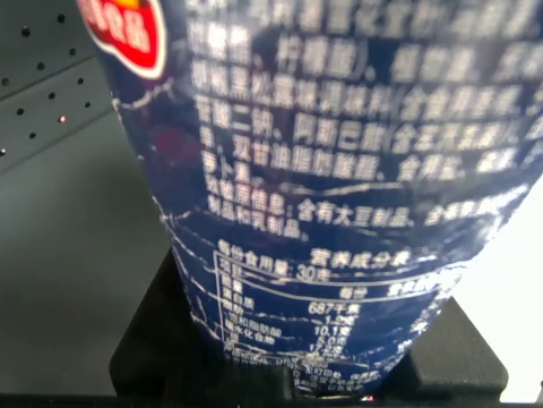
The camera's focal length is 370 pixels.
What distance separates the spot at (x=58, y=281) from the camera? I need it in millimeters.
=> 238
Using depth, how far is the spot at (x=156, y=256) from the spot at (x=71, y=375)? I need it in millimeters.
=> 89
In this picture, how far from the camera is the spot at (x=156, y=256)? I need it in millimeters.
=> 261
How far does the spot at (x=59, y=33) sit from the spot at (x=58, y=281)? I need it in millimeters.
=> 169
Which lies at a shorter distance from the camera: the spot at (x=71, y=375) or the spot at (x=148, y=213)?
=> spot at (x=71, y=375)
Who's farther from the camera here, the spot at (x=85, y=362) or the spot at (x=59, y=33)?
=> spot at (x=59, y=33)
Need depth of the spot at (x=10, y=299) from the camera. I need it in millimeters.
=> 226
What's the straight distance from the spot at (x=10, y=299) over to the spot at (x=148, y=213)? I need it in millimeters.
=> 104
